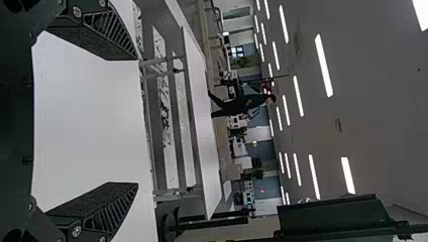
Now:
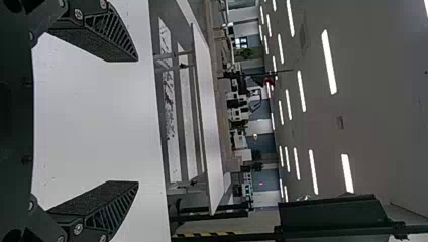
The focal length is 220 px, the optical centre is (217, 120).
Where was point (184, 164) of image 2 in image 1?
[181, 172]
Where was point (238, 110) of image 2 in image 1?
[236, 117]
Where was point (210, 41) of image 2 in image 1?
[205, 50]
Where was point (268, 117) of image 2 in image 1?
[266, 124]
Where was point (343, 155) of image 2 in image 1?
[343, 158]
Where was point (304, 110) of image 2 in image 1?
[302, 115]
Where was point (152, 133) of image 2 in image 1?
[137, 129]
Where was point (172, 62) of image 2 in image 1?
[166, 68]
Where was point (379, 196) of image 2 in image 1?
[380, 195]
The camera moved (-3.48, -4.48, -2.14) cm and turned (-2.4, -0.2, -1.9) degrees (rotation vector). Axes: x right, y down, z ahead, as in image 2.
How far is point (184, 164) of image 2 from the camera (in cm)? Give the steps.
Match in image 1: (181, 172)
Lens distortion: small
Corrected for the turn = (181, 172) rotated by (2.4, 0.2, 1.9) degrees = (181, 161)
Parallax in x = 181 − 184 = -3 px, too small to triangulate
Depth by eye ≈ 321.7 cm
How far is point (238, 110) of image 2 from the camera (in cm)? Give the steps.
Match in image 1: (236, 117)
Lens distortion: small
Corrected for the turn = (236, 117) rotated by (2.4, 0.2, 1.9) degrees = (237, 108)
Parallax in y = 108 − 110 = -2 px, too small to triangulate
Depth by eye ≈ 920.0 cm
